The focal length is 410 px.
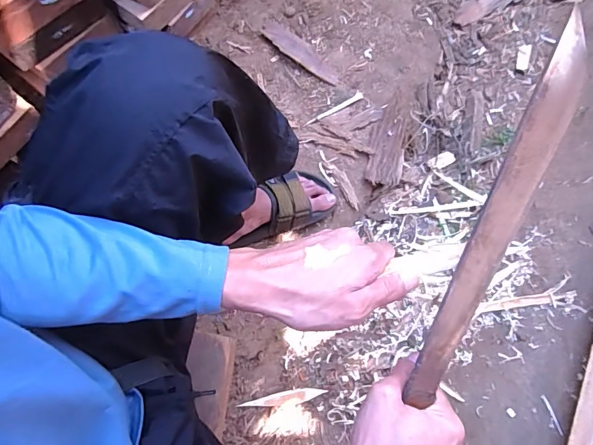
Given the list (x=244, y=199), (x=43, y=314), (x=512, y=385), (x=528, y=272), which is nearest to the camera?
(x=43, y=314)

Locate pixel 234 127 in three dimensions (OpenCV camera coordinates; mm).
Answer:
(-53, -81, 352)

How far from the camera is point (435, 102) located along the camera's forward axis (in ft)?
3.002

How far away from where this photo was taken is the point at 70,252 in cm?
30.5

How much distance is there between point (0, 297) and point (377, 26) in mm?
895

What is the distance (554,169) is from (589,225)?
0.140 metres

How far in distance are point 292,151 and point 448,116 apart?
498mm

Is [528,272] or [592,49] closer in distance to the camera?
[528,272]

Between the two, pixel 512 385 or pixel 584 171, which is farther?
pixel 584 171

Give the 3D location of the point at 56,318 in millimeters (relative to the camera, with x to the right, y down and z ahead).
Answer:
(-180, 72, 310)

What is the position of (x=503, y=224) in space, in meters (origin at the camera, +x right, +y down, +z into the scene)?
(0.160, 0.001, 0.322)

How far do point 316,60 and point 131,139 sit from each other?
0.659m

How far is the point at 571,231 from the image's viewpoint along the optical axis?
31.11 inches

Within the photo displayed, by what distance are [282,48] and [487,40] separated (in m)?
0.504

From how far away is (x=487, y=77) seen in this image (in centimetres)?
96.8

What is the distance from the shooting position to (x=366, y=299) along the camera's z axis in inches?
12.28

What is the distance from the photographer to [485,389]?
0.723m

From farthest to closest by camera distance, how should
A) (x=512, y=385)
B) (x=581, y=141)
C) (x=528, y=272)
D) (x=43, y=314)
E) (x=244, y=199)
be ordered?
1. (x=581, y=141)
2. (x=528, y=272)
3. (x=512, y=385)
4. (x=244, y=199)
5. (x=43, y=314)

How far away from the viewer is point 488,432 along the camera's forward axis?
0.691m

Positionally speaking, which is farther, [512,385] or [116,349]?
[512,385]

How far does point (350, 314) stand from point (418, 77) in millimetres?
727

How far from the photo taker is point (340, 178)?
80.3cm

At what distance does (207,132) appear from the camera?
0.306 meters
